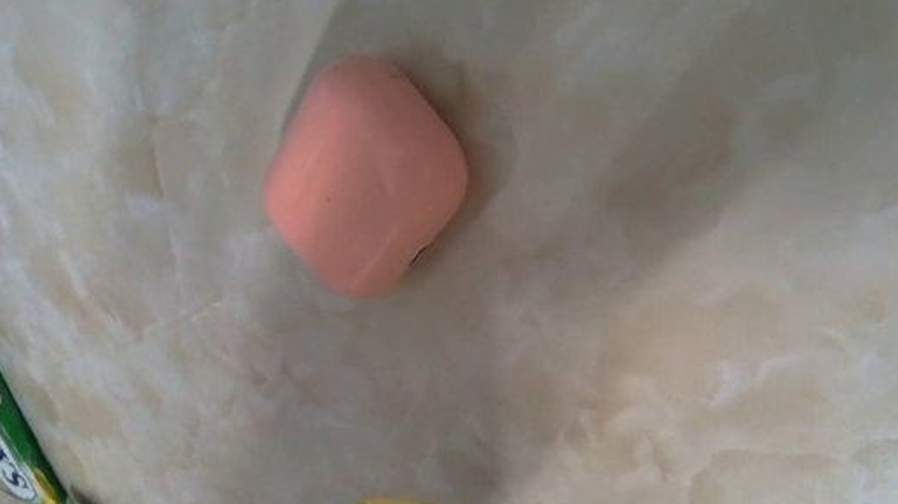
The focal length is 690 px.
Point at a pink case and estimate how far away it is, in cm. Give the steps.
Position in the image: (368, 172)
Opposite edges: (295, 118), (433, 238)
Size in pixels = √((433 − 295)² + (238 − 118)²) = 183 px
Actual size ≈ 4.2 cm
Distance = focal length × actual size ÷ size in pixels = 690 × 4.2 ÷ 183 = 15.8 cm
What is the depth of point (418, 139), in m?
0.15
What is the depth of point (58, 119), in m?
0.26
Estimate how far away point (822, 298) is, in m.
0.13
